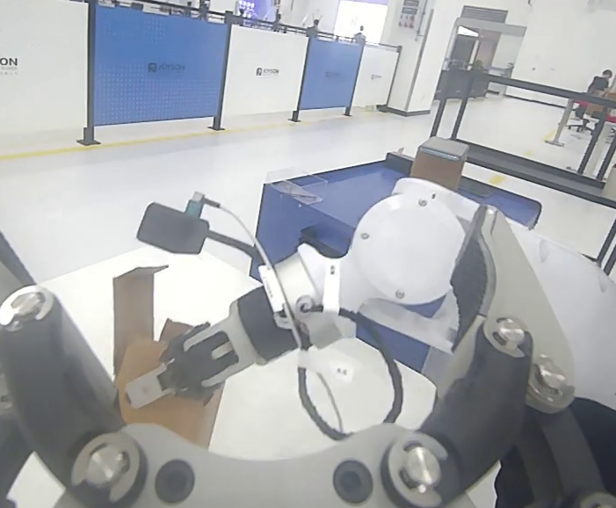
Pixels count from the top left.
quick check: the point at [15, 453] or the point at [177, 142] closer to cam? The point at [15, 453] is the nearer one.
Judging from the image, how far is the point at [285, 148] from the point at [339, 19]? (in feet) Somewhere around 11.1ft.
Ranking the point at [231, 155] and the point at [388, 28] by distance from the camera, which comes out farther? The point at [388, 28], by depth.
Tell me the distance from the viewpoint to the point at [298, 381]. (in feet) Roughly 1.9ft from the viewpoint.
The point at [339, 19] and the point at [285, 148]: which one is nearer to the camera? That's the point at [285, 148].
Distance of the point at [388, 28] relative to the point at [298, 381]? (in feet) I'd say 20.9ft.
